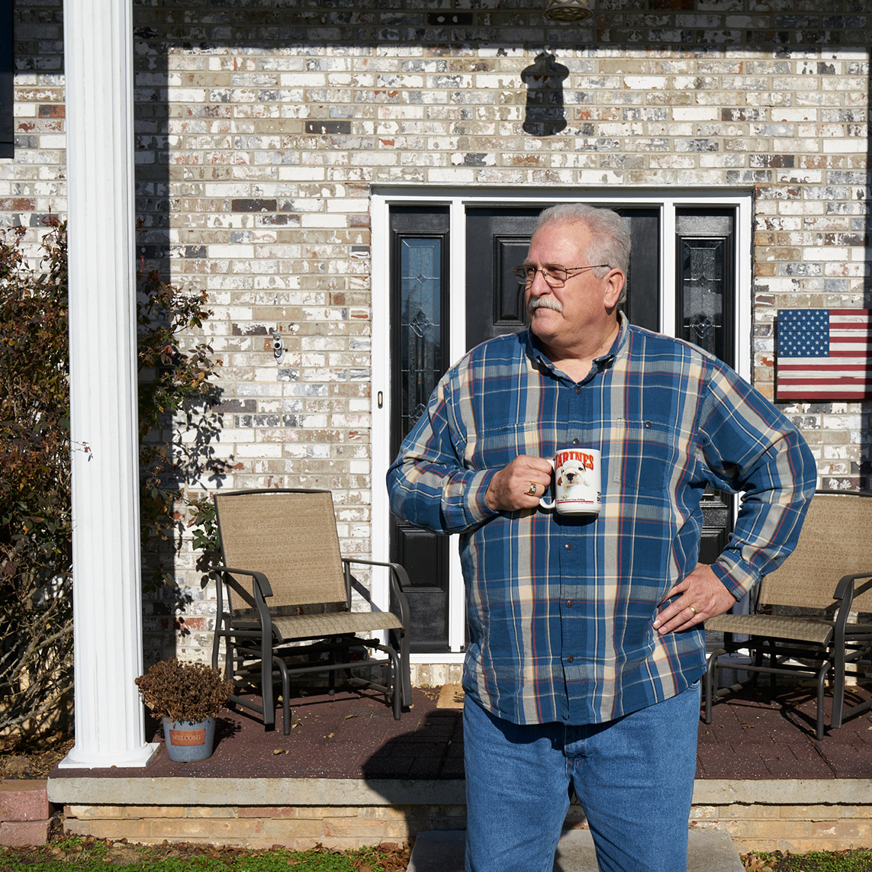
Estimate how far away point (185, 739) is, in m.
3.56
